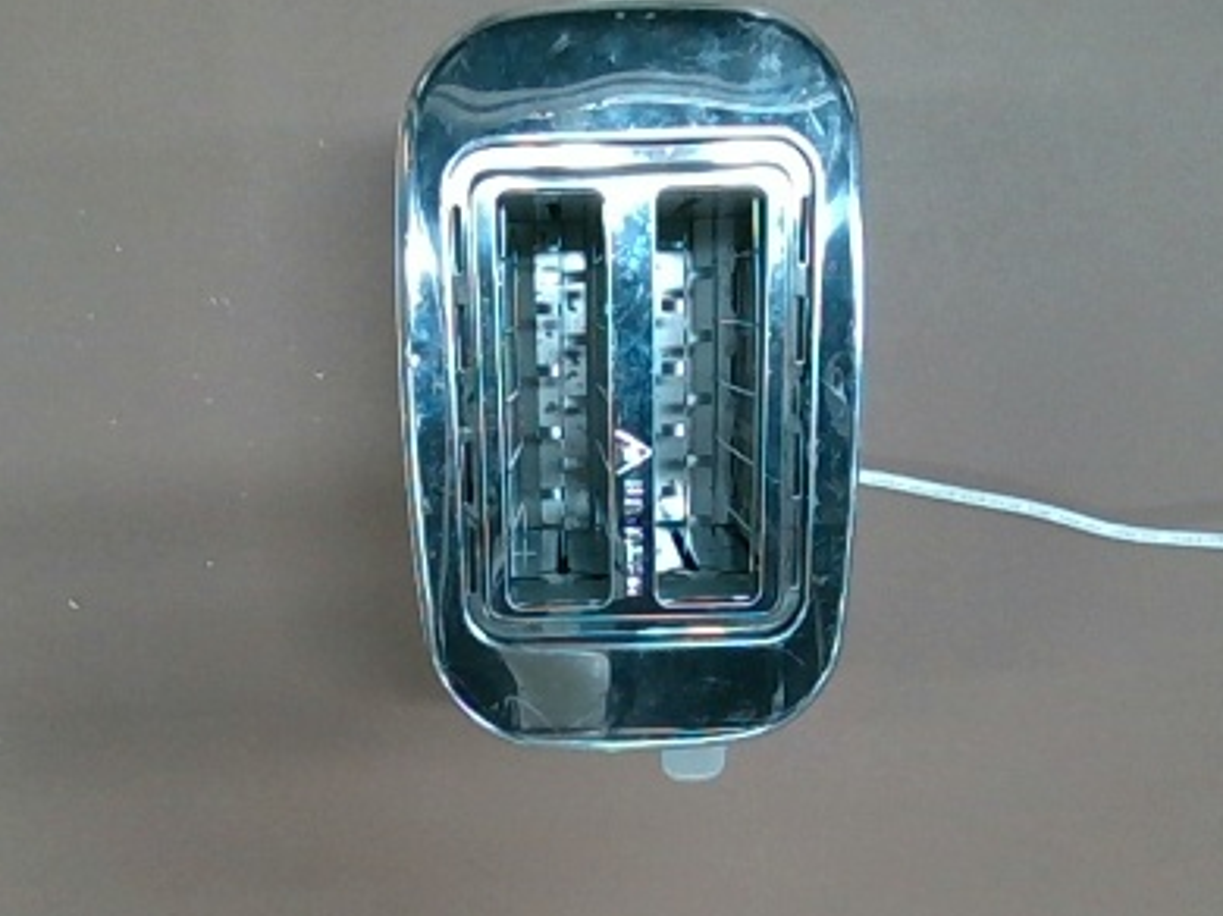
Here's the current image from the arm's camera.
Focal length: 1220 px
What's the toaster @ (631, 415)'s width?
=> 15.1 cm wide.
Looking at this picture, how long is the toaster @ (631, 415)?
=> About 24.3 cm.
